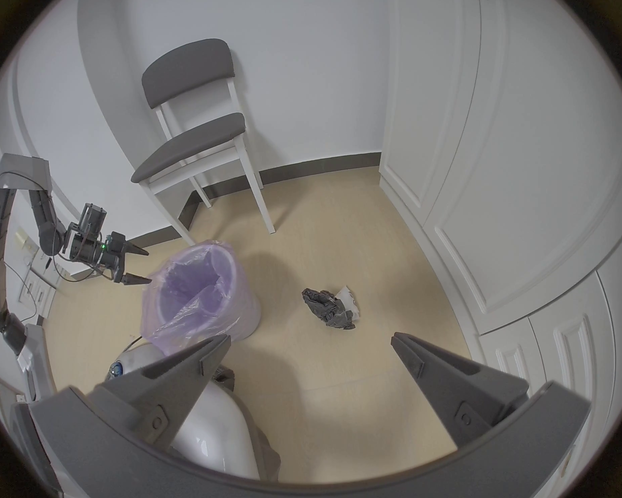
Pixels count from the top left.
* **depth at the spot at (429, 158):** 44.3 cm
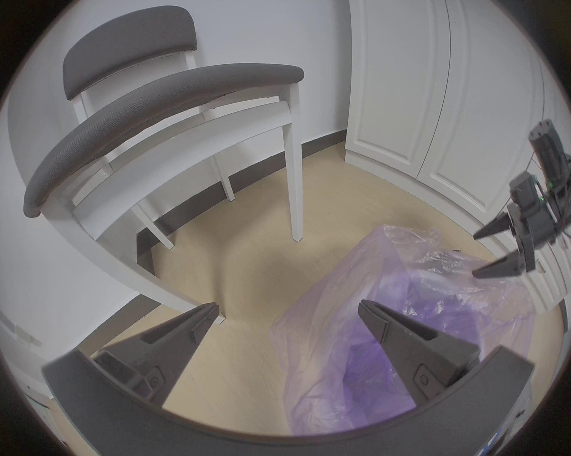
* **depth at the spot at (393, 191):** 62.9 cm
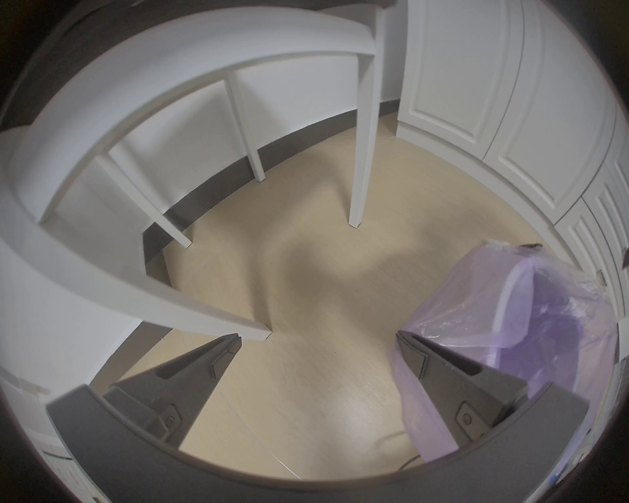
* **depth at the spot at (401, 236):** 40.0 cm
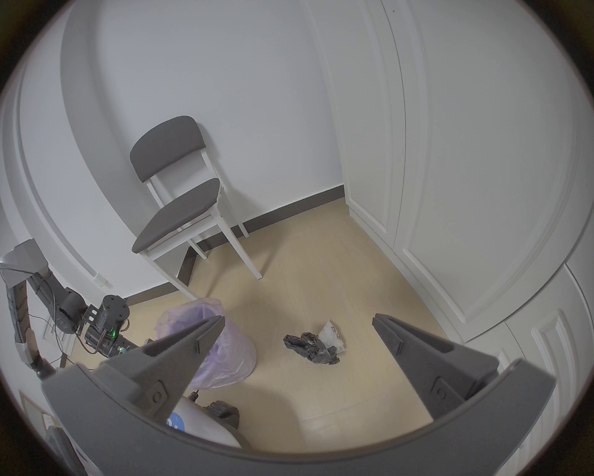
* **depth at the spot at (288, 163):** 86.0 cm
